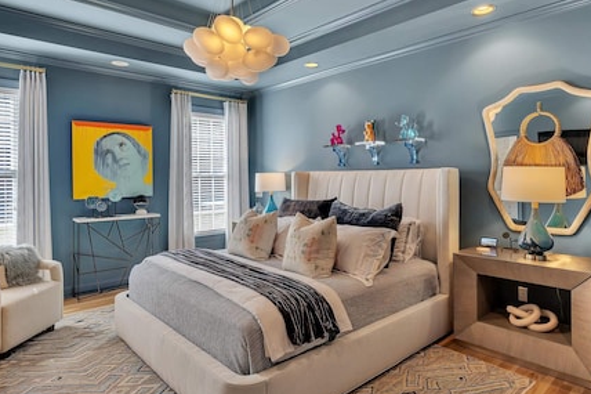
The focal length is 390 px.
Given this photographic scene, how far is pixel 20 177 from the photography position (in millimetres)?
4203

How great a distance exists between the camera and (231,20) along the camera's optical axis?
8.07ft

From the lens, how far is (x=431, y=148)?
3722 mm

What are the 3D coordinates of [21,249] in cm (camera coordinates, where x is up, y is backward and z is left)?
(-45, -363, 240)

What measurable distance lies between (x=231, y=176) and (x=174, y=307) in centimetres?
331

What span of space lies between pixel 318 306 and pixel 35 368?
215 cm

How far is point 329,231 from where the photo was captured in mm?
2834

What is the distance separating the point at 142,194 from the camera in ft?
16.4

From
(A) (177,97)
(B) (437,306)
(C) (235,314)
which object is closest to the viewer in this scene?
(C) (235,314)

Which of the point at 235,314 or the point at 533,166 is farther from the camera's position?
the point at 533,166

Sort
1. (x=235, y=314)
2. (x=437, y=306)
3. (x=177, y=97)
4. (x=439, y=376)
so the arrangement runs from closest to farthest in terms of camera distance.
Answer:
(x=235, y=314) < (x=439, y=376) < (x=437, y=306) < (x=177, y=97)

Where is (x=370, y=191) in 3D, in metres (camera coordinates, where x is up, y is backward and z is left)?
(0.06, -3.99, -0.78)

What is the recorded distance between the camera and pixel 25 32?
11.8 feet

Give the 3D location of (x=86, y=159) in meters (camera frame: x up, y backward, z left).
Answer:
(0.44, -4.59, 2.37)

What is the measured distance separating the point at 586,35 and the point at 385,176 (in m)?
1.96

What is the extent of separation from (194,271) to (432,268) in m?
1.94

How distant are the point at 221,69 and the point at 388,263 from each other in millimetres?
1948

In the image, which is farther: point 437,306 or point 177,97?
point 177,97

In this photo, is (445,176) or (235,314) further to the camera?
(445,176)

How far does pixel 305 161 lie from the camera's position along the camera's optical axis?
5.15 meters

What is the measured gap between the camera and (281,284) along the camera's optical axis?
2511 millimetres

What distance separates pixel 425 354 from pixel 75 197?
13.1 feet

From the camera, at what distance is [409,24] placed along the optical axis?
320 centimetres
